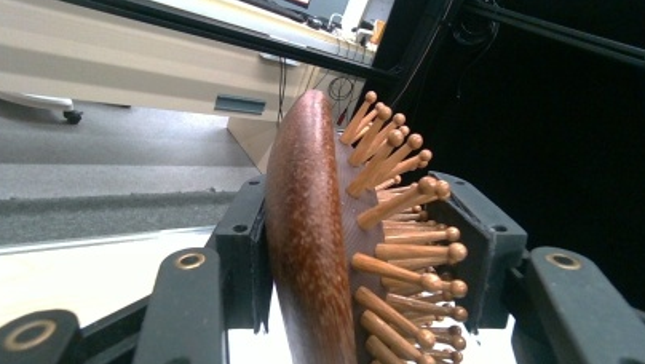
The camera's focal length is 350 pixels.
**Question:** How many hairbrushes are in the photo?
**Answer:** One

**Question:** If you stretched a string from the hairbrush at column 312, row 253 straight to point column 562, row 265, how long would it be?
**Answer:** 50 mm

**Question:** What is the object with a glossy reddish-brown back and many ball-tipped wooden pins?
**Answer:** A wooden hairbrush

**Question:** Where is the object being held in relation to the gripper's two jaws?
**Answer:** It is between the gripper's two jaws.

